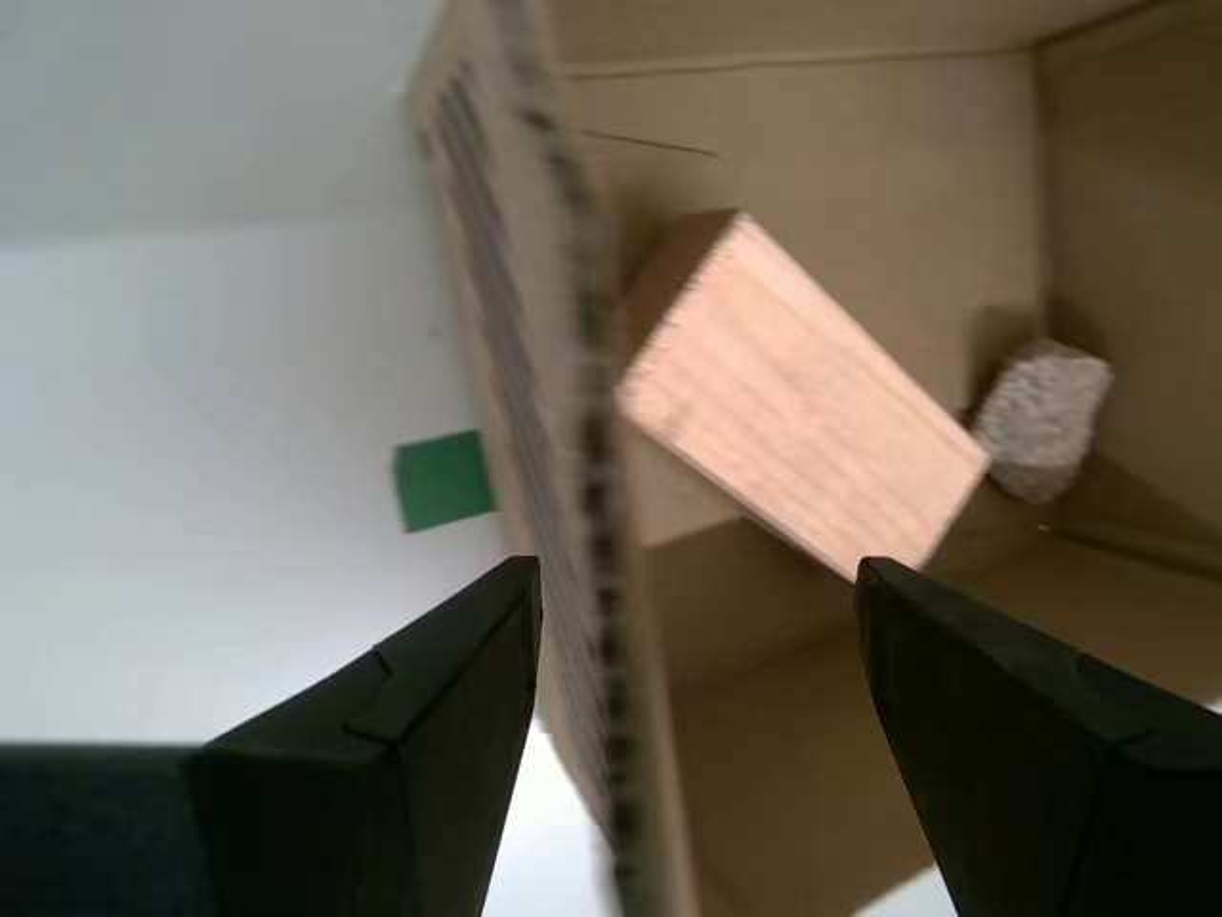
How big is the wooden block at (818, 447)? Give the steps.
Actual span ≈ 13.3 cm
Opposite edges: (643, 272), (927, 556)
Span in pixels = √((927 − 643)² + (556 − 272)²) = 402 px
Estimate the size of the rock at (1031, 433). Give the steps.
Actual span ≈ 6.1 cm
Opposite edges: (1006, 489), (1071, 348)
Span in pixels = √((1071 − 1006)² + (489 − 348)²) = 155 px
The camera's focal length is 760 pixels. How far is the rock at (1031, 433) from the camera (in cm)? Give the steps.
Depth = focal length × actual span / span in pixels = 760 × 6.1 / 155 = 29.9 cm
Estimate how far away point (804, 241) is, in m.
0.261
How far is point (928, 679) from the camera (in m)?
0.085
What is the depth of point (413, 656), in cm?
7.2
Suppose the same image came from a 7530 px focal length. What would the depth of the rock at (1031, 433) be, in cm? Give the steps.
Depth = focal length × actual span / span in pixels = 7530 × 6.1 / 155 = 296.3 cm
